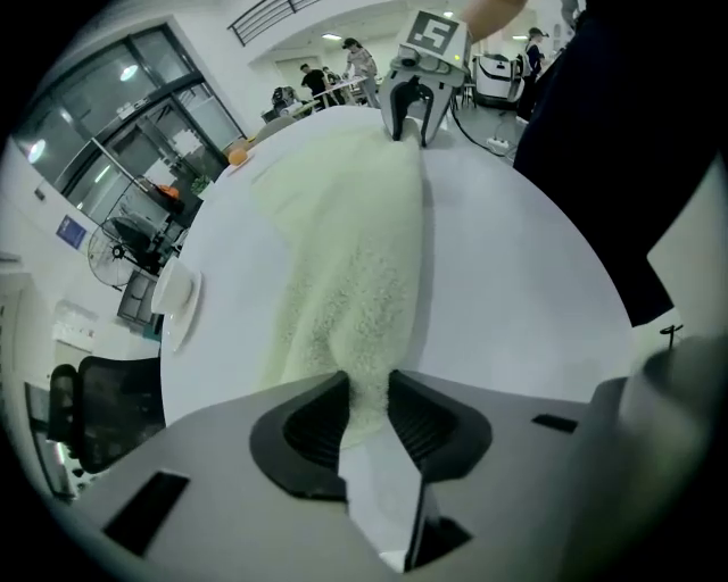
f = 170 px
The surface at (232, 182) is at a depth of 41 cm.
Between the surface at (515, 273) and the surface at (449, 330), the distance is 7 cm.
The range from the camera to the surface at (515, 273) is 11 cm.
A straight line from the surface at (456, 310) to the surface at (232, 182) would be 67 cm long.
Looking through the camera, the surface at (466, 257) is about 13 cm away.
